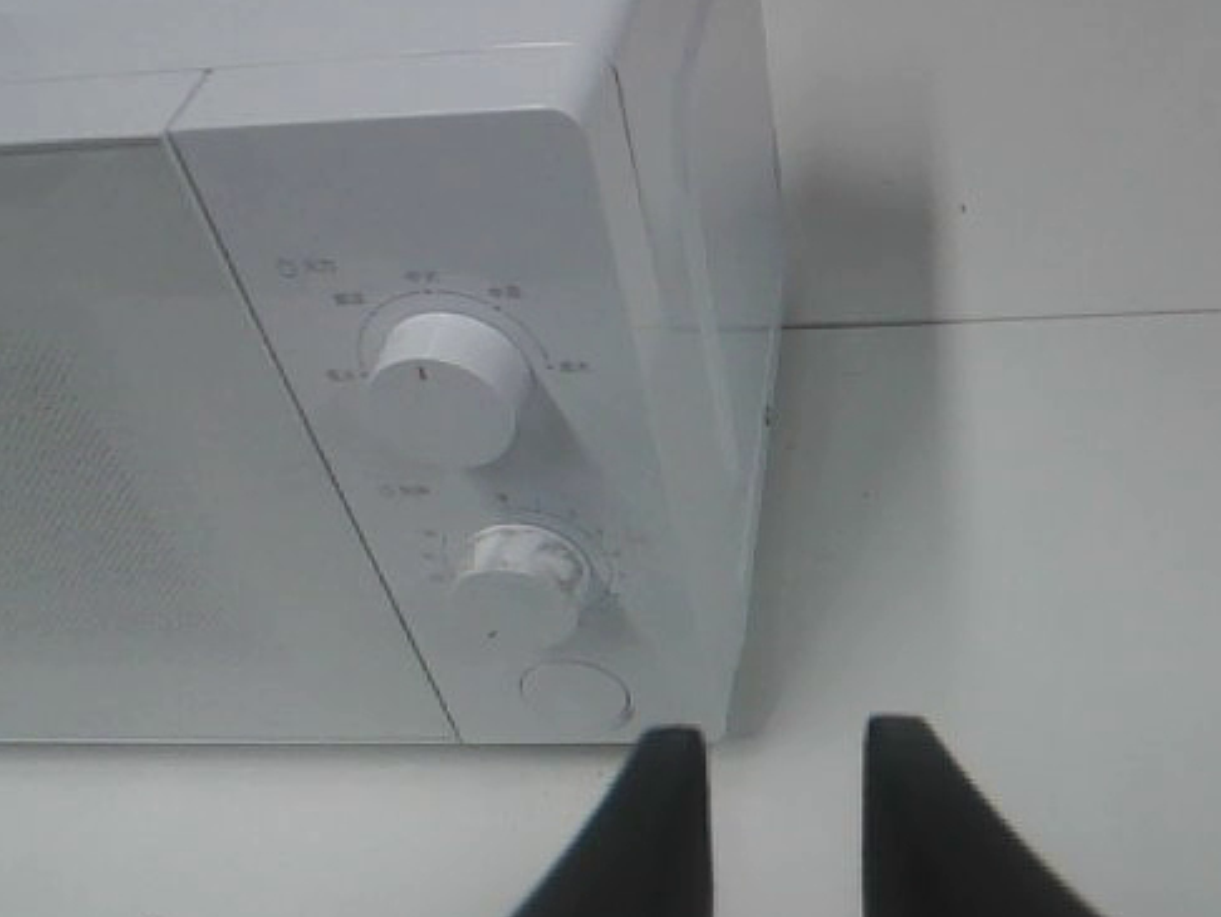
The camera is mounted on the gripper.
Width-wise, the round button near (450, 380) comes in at 3.3 centimeters.
